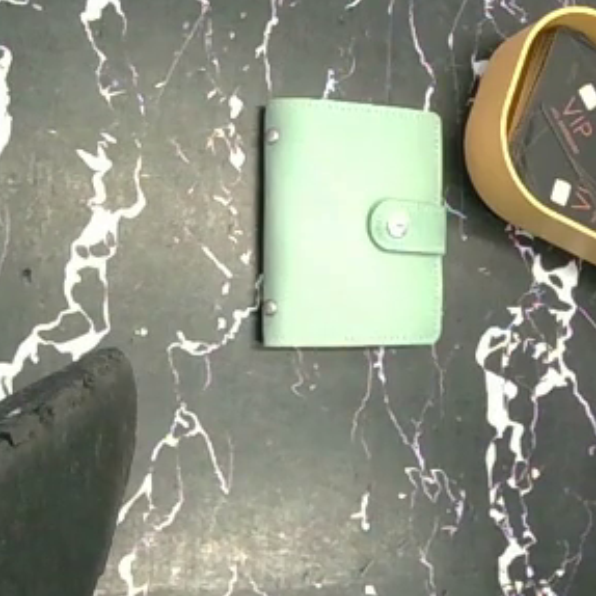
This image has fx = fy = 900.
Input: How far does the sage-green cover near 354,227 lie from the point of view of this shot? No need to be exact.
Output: 38 centimeters.
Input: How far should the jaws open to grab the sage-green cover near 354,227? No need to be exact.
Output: About 8 centimeters across.
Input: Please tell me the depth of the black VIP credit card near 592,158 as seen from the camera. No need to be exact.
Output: The black VIP credit card near 592,158 sits about 43 centimeters away.
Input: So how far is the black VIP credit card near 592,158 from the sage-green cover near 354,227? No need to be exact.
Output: They're about 12 centimeters apart.
